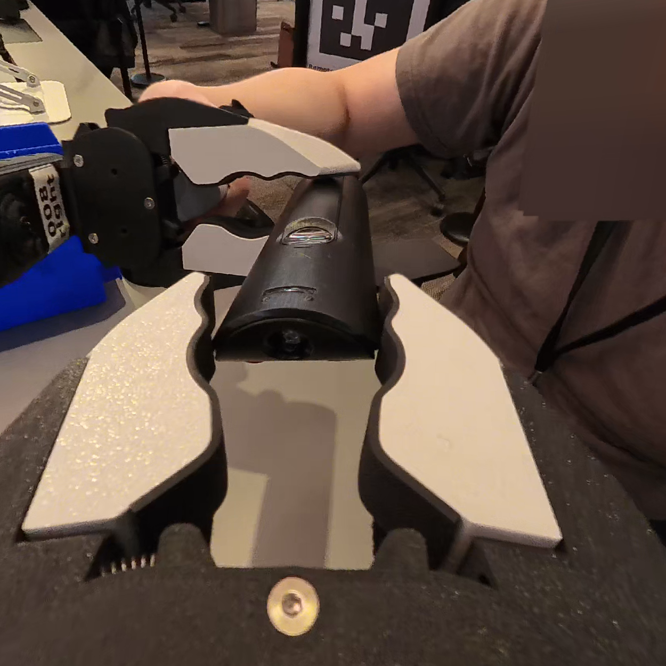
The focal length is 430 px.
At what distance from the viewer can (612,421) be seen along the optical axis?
385 mm

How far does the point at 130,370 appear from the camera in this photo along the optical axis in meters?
0.085

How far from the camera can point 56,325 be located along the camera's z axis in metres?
0.375

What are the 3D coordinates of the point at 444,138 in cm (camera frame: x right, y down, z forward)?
(11.0, -20.0, 43.7)

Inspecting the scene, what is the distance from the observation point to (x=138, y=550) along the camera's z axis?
0.212 feet

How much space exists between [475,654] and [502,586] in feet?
0.039

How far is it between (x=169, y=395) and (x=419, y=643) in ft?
0.182

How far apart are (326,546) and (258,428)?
0.098 m

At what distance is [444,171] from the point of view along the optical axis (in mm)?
2229

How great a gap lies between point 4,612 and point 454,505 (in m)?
0.060

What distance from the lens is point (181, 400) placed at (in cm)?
8.0

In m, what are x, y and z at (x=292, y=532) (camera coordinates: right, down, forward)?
(-0.029, 0.131, 0.292)

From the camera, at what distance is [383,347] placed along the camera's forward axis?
10.7 cm

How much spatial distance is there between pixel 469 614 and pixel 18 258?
190 mm

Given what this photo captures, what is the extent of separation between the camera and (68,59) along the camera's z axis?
0.953 m

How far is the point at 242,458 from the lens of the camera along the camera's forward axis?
1.052 ft

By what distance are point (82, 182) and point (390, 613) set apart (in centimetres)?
23.6

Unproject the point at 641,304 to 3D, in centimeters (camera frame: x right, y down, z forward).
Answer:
(22.6, -2.3, 33.9)
